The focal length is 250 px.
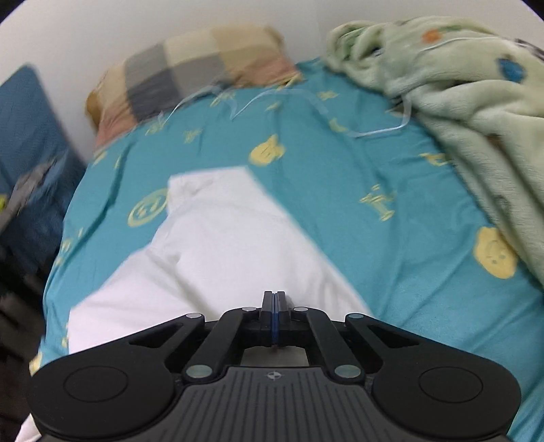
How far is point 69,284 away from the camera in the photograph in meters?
0.273

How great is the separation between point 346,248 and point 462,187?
0.222m

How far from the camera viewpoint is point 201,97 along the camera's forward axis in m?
0.660

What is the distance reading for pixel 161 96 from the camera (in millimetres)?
652

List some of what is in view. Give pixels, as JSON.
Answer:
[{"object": "white garment", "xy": [218, 238]}]

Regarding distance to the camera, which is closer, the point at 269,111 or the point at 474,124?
the point at 474,124

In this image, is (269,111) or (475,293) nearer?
(475,293)

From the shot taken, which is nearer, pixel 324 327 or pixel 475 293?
pixel 324 327

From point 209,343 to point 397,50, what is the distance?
55.4cm

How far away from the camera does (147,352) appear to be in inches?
2.53

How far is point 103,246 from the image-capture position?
0.310 meters

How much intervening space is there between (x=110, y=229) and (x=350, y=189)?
1.148 feet

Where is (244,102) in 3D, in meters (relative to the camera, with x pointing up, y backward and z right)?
(0.339, -0.576, -0.076)

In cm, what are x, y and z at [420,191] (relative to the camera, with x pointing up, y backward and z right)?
(6.3, -30.5, 20.1)

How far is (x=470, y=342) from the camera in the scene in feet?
0.494

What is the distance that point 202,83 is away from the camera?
0.673m

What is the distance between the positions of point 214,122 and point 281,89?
0.255m

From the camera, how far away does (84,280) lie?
272 mm
